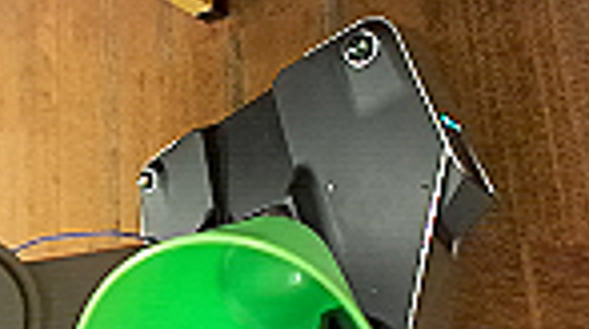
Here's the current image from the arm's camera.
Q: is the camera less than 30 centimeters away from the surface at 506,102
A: No
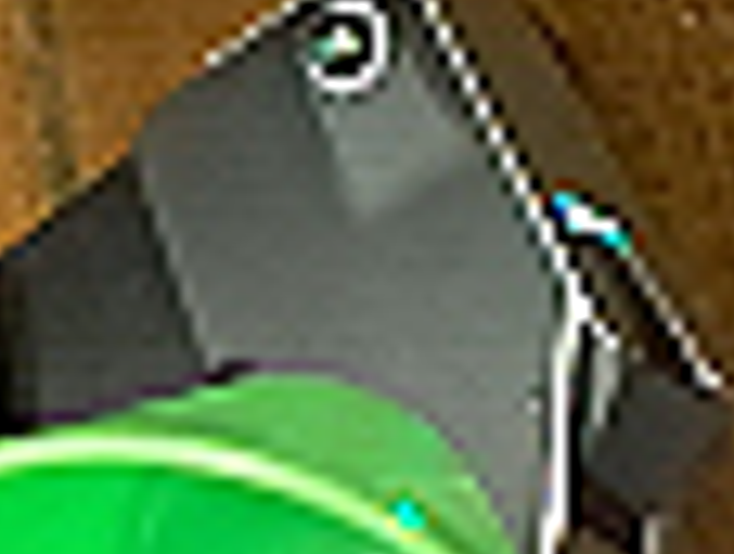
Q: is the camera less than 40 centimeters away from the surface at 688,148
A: No
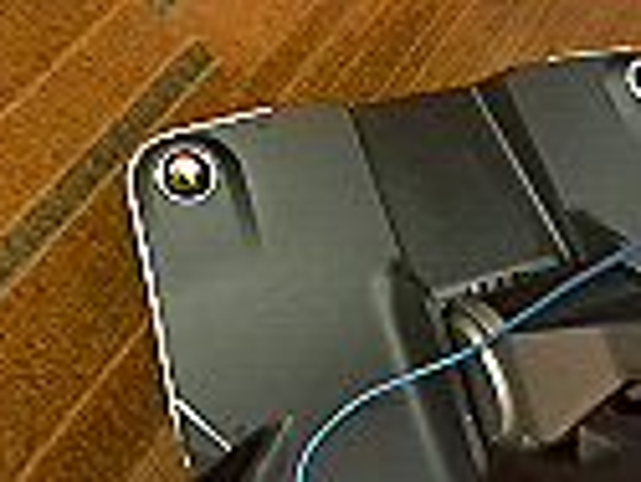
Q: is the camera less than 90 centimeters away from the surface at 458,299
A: Yes
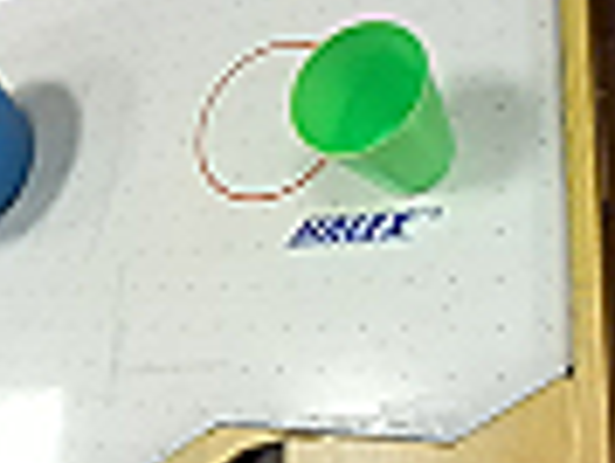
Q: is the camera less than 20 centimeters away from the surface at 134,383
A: No
